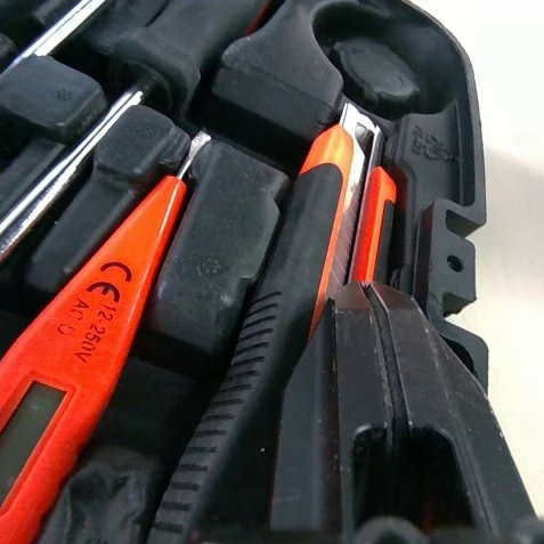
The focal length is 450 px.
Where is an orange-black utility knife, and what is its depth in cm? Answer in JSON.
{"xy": [326, 234], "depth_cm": 10.5}
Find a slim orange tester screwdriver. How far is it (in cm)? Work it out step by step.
Pixel: (71, 337)
Opposite edges: (20, 335), (115, 386)
Size in pixels = √((115 - 20)² + (386 - 335)²) = 108 px
Actual size ≈ 1.7 cm
Distance from the camera = focal length × actual size / size in pixels = 450 × 1.7 / 108 = 7.1 cm
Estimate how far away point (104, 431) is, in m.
0.078
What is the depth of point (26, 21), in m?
0.108
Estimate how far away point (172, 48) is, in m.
0.111
